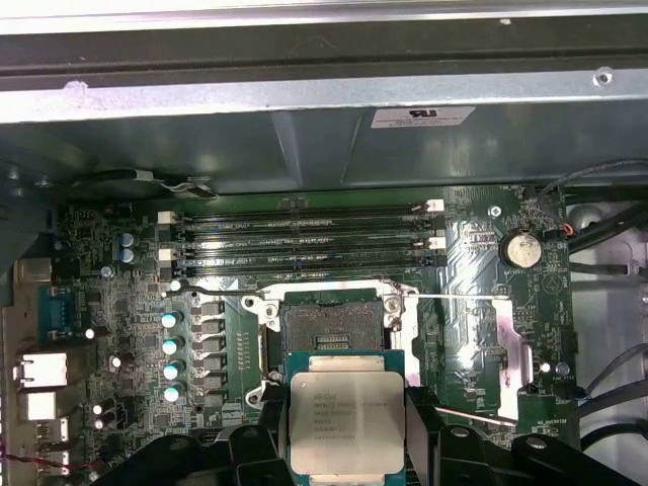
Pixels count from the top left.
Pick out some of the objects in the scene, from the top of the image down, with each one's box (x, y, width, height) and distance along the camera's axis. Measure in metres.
black cable: [538, 159, 110, 66], 0.239 m
green computer motherboard: [39, 185, 537, 282], 0.236 m
black cable: [568, 202, 80, 52], 0.245 m
cylindrical capacitor: [118, 232, 20, 16], 0.228 m
cylindrical capacitor: [119, 248, 18, 16], 0.227 m
black cable: [569, 262, 60, 13], 0.254 m
metal CPU socket bracket: [241, 279, 179, 107], 0.230 m
cylindrical capacitor: [161, 311, 22, 18], 0.227 m
cylindrical capacitor: [84, 326, 26, 14], 0.226 m
cylindrical capacitor: [162, 336, 23, 19], 0.226 m
cylindrical capacitor: [110, 351, 25, 18], 0.222 m
cylindrical capacitor: [163, 360, 22, 20], 0.225 m
black cable: [571, 380, 77, 39], 0.186 m
cylindrical capacitor: [164, 382, 21, 21], 0.225 m
cylindrical capacitor: [92, 397, 24, 19], 0.227 m
cylindrical capacitor: [94, 411, 22, 19], 0.224 m
black cable: [580, 420, 68, 32], 0.239 m

